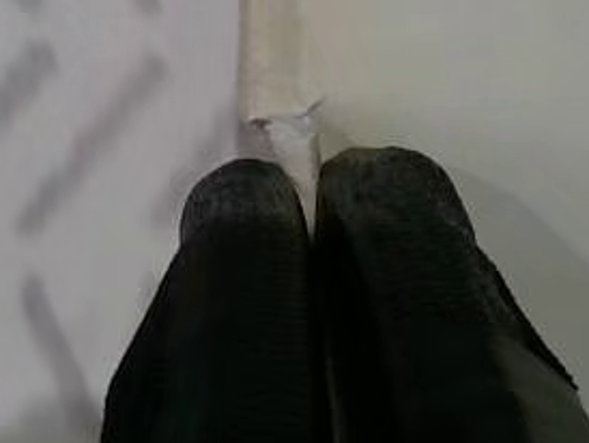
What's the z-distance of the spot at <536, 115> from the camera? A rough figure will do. ~11cm
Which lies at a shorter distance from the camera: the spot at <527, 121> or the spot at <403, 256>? The spot at <403, 256>
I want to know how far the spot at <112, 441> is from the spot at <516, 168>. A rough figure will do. ~7cm
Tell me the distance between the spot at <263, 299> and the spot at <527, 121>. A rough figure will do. ~6cm
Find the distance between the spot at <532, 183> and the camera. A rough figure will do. ~11cm
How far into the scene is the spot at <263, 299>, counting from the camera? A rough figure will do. ~7cm
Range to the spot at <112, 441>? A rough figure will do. ~7cm
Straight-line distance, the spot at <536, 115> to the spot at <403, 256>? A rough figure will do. ~5cm
